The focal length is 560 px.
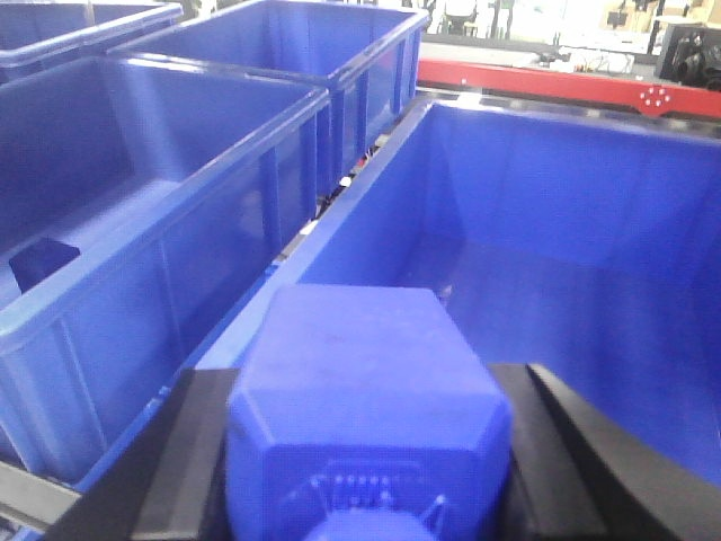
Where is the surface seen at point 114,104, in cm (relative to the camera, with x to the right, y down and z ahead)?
(-33.8, -20.3, 77.1)

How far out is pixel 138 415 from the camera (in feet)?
1.488

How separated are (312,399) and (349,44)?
3.215 ft

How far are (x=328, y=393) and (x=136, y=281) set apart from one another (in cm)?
36.6

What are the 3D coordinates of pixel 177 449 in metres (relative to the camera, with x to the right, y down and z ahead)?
(-0.027, 0.029, 0.083)

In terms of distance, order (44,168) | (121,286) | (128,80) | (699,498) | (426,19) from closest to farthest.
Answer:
(699,498)
(121,286)
(44,168)
(128,80)
(426,19)

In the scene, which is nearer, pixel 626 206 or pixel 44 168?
pixel 626 206

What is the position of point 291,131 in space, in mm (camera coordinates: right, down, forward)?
(-72, -124, 575)

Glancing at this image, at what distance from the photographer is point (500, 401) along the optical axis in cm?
7.5

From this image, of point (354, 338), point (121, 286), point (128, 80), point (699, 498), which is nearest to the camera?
point (699, 498)

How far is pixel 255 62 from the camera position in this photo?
3.254 ft

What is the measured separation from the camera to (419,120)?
0.573 metres

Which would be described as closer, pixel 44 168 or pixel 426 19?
pixel 44 168

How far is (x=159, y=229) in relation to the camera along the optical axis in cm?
40.9

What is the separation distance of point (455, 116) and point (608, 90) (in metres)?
0.937

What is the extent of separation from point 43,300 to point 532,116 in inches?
19.08

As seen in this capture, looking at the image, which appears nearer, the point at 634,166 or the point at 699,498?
the point at 699,498

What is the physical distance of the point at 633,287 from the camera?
2.021 ft

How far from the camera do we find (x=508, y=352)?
0.532 m

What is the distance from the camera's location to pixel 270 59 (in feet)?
3.363

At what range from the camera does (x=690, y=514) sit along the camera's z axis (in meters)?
0.066

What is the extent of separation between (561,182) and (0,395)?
54.0cm

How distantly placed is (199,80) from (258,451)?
2.343 ft
